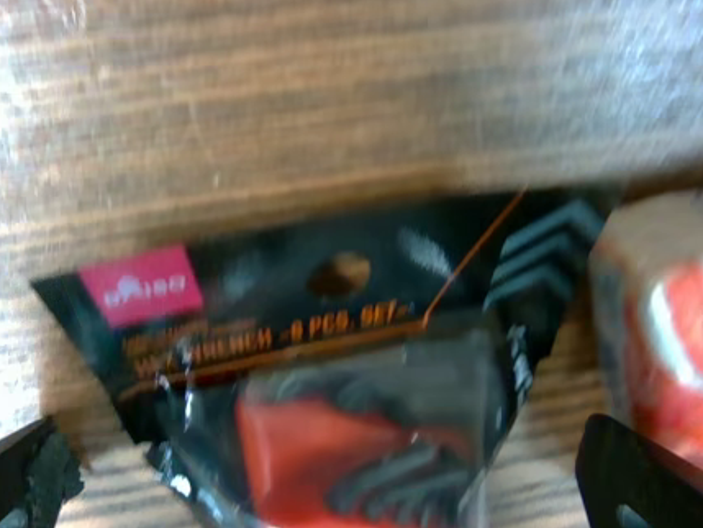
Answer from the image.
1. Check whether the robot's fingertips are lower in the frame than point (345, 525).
no
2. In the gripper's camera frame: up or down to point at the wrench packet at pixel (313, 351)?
up
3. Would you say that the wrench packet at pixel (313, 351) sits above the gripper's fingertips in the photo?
yes
